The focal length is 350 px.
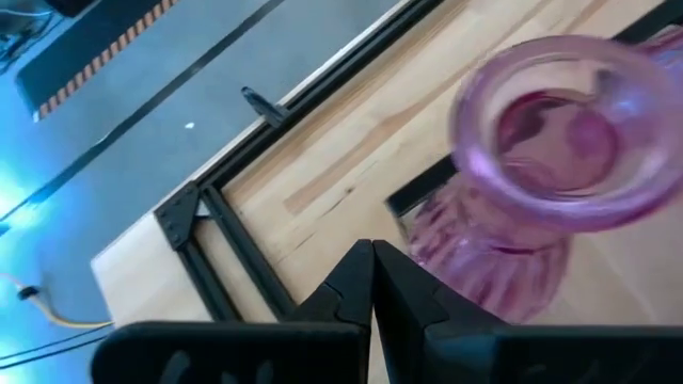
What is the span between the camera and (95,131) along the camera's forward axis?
1.776m

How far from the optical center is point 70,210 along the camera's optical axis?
5.389 feet

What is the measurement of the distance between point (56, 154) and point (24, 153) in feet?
0.761

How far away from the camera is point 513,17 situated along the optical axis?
1.301 ft

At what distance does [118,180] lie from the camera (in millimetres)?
1625

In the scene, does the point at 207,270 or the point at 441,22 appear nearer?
the point at 207,270

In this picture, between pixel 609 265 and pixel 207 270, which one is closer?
pixel 609 265

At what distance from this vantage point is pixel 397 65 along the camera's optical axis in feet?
1.356

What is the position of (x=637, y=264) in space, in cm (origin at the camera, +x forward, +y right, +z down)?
(16.6, 14.3, 3.4)

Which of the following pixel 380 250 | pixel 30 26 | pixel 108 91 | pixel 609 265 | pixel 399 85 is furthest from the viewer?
pixel 30 26

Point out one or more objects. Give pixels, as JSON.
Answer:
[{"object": "pink flared vase", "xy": [555, 160]}]

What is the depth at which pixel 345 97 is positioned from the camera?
1.365 feet

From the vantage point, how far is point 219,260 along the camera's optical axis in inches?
14.83

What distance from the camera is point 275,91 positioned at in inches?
61.61

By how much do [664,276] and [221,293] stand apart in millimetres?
340

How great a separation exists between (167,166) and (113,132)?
0.436 meters

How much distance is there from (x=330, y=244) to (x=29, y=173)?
2.185 m

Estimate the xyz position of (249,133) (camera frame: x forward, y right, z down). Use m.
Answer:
(0.413, -0.113, -0.073)
